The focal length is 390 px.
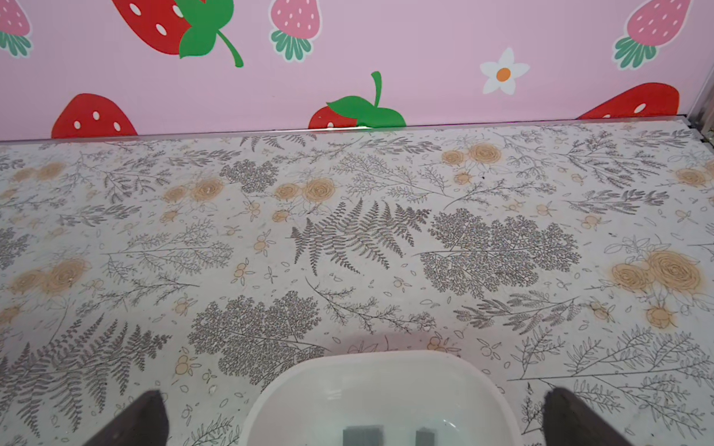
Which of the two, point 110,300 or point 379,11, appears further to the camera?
point 379,11

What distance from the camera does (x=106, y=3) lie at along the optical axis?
0.491 m

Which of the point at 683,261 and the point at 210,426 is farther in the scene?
the point at 683,261

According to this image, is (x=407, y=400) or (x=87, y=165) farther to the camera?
(x=87, y=165)

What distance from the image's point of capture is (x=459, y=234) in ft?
1.350

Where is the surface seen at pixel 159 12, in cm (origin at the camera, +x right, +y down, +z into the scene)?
(-26.2, -26.3, 49.4)

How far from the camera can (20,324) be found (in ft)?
1.278

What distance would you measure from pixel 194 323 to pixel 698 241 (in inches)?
19.22

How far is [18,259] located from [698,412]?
65.8 cm

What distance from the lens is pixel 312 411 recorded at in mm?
287

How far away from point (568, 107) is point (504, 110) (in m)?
0.088

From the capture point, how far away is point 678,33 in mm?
463

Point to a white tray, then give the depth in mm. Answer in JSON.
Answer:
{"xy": [265, 430], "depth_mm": 255}

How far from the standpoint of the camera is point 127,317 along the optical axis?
15.06 inches

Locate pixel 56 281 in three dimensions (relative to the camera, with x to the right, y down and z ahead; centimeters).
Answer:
(-32.2, 5.8, 42.0)

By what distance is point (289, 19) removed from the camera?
1.597 feet

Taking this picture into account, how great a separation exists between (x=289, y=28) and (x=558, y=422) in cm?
51.2

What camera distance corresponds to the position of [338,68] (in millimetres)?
526
